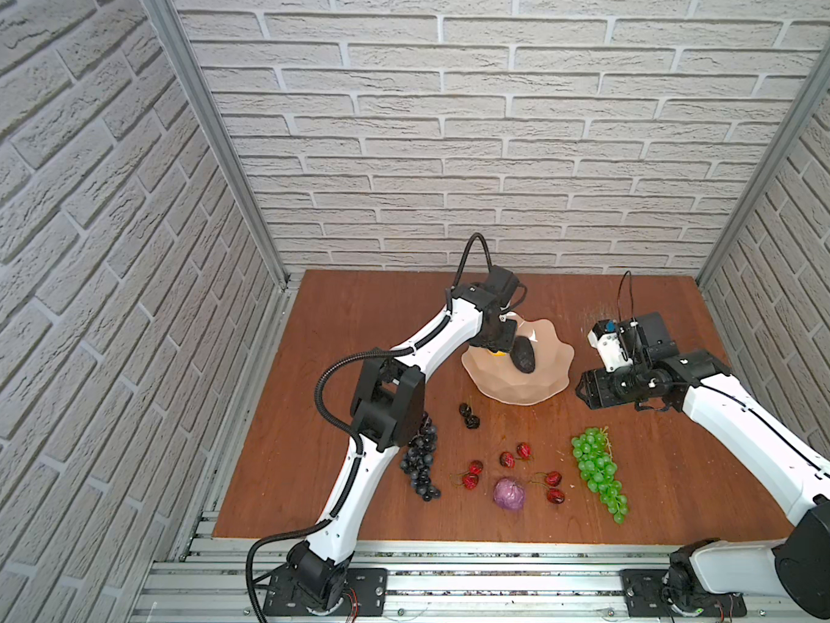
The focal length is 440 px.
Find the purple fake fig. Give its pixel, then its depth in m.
(509, 494), 0.818 m
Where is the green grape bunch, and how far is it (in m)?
(593, 449), 0.884 m
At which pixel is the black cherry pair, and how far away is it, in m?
(471, 422), 0.941 m
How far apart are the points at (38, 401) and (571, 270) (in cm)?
112.3
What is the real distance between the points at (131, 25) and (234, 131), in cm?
25.1
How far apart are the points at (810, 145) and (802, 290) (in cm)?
29.7
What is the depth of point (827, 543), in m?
0.413
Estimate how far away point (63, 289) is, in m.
0.589
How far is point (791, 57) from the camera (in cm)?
85.1
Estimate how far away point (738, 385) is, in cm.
55.2
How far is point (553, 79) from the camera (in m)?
0.876
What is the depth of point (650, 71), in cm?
86.6
